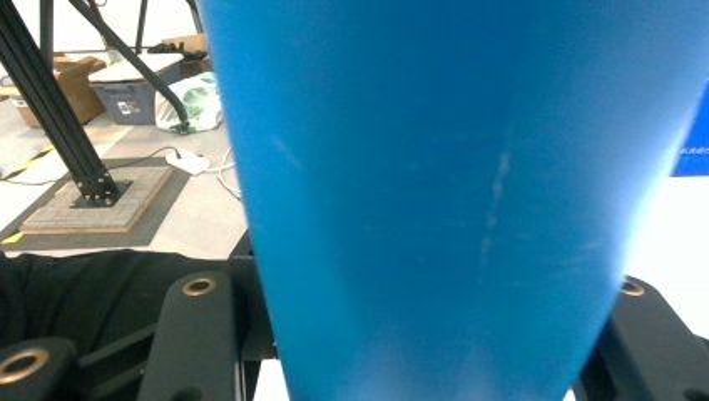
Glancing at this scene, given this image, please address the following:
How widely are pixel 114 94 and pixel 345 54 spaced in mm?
3272

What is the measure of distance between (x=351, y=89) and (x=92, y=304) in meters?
0.384

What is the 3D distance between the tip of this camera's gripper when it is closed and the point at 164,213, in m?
1.834

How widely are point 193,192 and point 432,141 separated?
6.434 feet

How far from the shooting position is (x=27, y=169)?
7.283ft

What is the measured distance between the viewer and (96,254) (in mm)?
385

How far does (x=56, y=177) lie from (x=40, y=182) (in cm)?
7.5

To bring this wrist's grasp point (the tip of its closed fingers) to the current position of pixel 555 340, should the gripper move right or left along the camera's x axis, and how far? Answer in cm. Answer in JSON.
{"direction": "right", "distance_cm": 2.3}

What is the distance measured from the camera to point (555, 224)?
0.045m

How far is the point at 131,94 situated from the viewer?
266.4cm

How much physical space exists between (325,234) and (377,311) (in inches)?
0.58

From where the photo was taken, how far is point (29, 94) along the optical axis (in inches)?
57.31

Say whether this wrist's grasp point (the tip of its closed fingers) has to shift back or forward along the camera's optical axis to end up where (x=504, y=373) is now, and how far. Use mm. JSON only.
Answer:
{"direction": "back", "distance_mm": 52}

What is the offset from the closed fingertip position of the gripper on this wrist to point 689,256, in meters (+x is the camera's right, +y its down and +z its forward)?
(0.248, 0.034, 0.163)

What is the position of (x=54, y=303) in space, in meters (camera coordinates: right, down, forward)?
(-0.267, 0.091, 0.322)

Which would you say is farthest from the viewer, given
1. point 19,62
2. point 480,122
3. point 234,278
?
point 19,62

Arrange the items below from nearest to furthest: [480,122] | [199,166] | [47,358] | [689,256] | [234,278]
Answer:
[480,122]
[47,358]
[234,278]
[689,256]
[199,166]

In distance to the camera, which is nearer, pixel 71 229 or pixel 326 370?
pixel 326 370

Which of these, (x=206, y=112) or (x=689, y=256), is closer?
(x=689, y=256)

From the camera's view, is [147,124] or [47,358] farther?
[147,124]

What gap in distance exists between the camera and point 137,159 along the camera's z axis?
2.191m

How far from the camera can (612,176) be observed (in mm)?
42

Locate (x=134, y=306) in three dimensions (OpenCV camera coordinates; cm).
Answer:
(-19.5, 9.4, 32.2)

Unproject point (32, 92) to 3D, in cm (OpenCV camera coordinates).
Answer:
(-129.2, -43.9, 145.4)

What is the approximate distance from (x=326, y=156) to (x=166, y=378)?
0.043 m

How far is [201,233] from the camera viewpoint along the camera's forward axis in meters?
1.564

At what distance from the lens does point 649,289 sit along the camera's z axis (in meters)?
0.075
